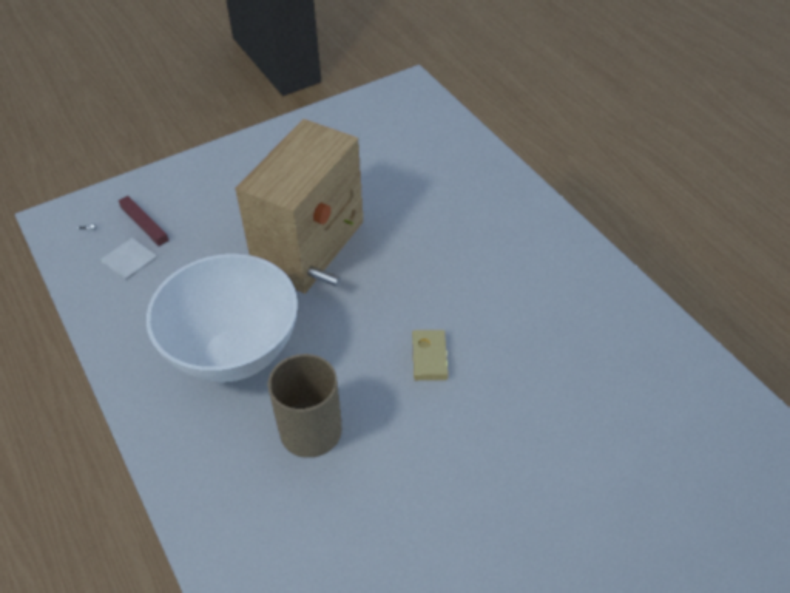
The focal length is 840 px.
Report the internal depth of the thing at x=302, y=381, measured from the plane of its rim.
approximately 3.3 inches
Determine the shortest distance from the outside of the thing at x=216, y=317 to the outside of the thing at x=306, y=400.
approximately 0.9 inches
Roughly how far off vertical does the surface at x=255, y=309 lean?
approximately 37 degrees
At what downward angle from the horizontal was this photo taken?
approximately 50 degrees
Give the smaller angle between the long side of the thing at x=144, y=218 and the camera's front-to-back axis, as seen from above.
approximately 41 degrees
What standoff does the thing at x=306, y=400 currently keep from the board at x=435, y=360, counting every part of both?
approximately 3.7 inches
